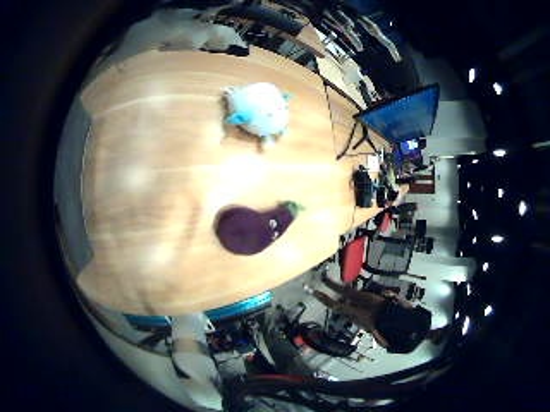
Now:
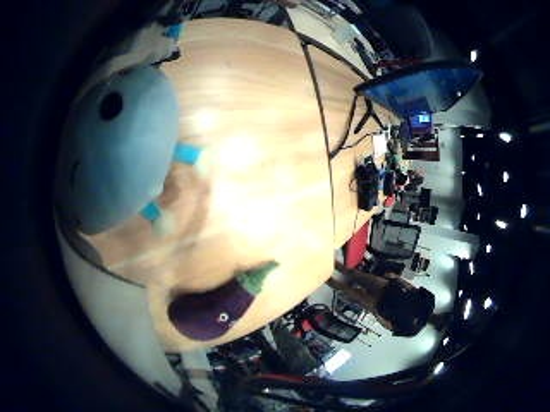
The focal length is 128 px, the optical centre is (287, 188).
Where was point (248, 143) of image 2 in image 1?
[298, 132]
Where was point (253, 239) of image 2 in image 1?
[293, 184]
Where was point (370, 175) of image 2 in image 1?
[364, 178]
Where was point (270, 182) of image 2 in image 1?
[306, 155]
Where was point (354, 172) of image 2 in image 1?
[352, 175]
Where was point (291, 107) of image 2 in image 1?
[318, 121]
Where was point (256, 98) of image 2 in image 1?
[303, 112]
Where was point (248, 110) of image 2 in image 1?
[299, 117]
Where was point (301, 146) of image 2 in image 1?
[322, 142]
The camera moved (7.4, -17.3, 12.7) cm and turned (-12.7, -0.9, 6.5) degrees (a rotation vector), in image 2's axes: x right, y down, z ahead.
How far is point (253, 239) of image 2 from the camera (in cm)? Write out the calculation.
Same point in image 1: (293, 184)
Lens distortion: small
Without the rotation = (293, 184) rotated by (12.7, 0.9, -6.5) degrees = (293, 154)
Shift in y = 154 - 239 = -85 px
Pixels from centre = 154 - 188 = -34 px
Depth = (focal length × move down - pixels from centre × move ahead) / shift = (128 × (-17.3) - (-34) × 12.7) / (-85) = (-2214.4 - (-431.8)) / (-85) = -1782.6 / (-85) = 21.0 cm
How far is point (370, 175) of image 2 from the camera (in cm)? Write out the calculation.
Same point in image 1: (364, 178)
Lens distortion: too large to triangulate
Estimated depth ≈ 42.2 cm
